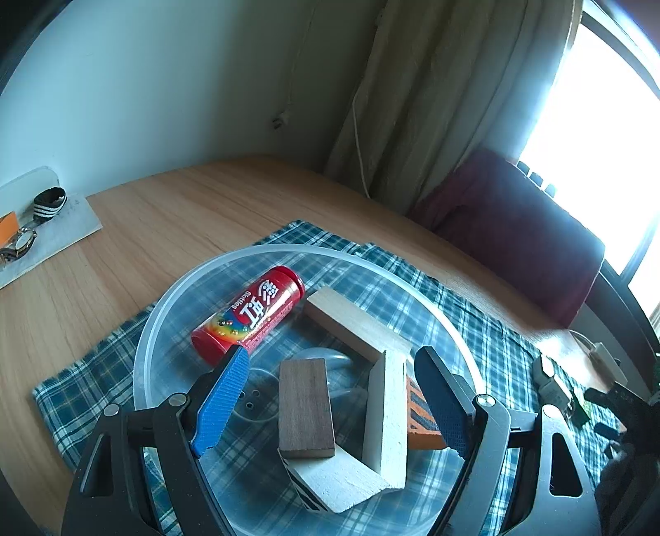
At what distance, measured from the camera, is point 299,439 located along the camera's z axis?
0.341 feet

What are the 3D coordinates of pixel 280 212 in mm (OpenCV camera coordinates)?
(-68, -91, 334)

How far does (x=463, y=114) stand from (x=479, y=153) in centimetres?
10.9

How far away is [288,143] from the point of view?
57.9 centimetres

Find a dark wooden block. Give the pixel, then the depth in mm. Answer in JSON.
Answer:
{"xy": [305, 408], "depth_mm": 118}

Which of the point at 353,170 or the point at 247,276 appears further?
the point at 353,170

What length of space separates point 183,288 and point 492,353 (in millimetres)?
307

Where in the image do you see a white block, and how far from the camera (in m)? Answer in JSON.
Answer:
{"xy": [386, 412], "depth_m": 0.125}

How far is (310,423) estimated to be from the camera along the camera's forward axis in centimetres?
11.1

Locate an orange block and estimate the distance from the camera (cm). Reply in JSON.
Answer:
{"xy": [421, 421], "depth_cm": 12.9}

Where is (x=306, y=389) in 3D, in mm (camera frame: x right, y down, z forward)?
(-13, 60, 129)

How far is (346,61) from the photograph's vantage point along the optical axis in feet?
1.696

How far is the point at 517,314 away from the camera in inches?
13.78

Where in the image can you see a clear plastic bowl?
[165,313]

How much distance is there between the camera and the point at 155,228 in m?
0.226

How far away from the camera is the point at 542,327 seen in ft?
1.168

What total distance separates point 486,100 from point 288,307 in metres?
0.660

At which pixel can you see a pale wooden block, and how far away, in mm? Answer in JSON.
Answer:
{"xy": [355, 324], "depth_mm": 192}

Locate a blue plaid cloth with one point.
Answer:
[78, 396]

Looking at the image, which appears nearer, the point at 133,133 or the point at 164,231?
the point at 164,231

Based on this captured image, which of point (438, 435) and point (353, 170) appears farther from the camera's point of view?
point (353, 170)

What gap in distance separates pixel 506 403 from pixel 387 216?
382 millimetres

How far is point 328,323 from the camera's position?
0.627 ft
